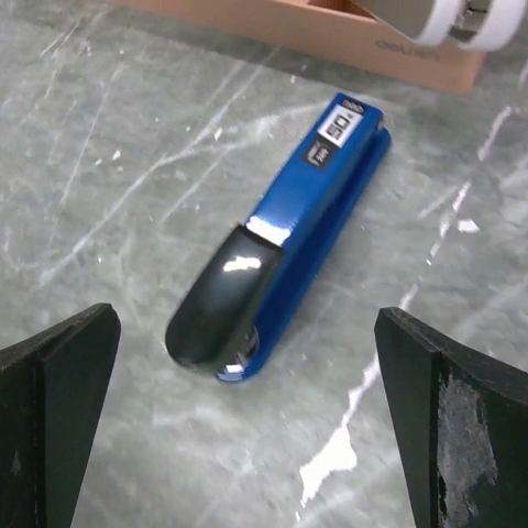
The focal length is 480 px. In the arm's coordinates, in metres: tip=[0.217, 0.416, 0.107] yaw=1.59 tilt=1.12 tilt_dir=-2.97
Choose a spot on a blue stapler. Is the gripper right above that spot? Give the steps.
Blue stapler: pixel (237, 308)
Spot straight below the gripper: (309, 341)
Gap right in the picture ≈ -0.018 m
Gap up in the picture ≈ 0.009 m
Picture right, in the arm's axes = (cos(yaw), sin(yaw)) = (cos(1.59), sin(1.59)) = (-0.019, 1.000)
Picture up, in the arm's axes = (-sin(yaw), cos(yaw)) = (-1.000, -0.019)
Move = gap right × picture right + gap up × picture up = -0.018 × (-0.019, 1.000) + 0.009 × (-1.000, -0.019) = (-0.009, -0.018) m
Goal = tip + move = (0.217, 0.416) + (-0.009, -0.018) = (0.208, 0.398) m
Length of the move = √((-0.009)² + (-0.018)²) = 0.02012 m
Lined up (within 0.02 m)? 0.02012 ≥ 0.02, so no
